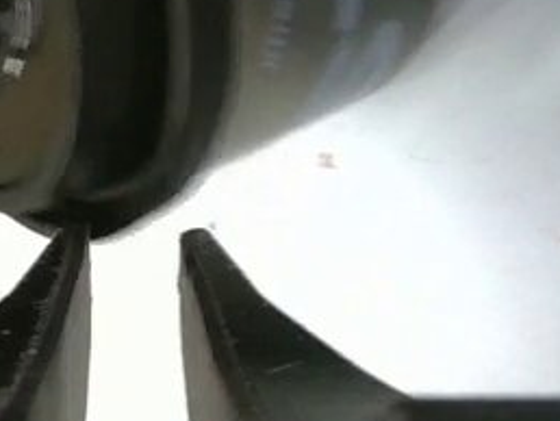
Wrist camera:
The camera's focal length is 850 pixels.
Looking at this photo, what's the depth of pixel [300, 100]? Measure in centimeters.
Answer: 15.3
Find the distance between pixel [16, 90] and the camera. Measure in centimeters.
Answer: 12.8
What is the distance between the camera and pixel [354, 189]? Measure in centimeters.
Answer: 22.5
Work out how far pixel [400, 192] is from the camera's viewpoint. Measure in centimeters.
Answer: 21.7
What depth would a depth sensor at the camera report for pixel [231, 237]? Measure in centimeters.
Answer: 25.8
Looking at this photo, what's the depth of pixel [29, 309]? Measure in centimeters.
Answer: 10.1
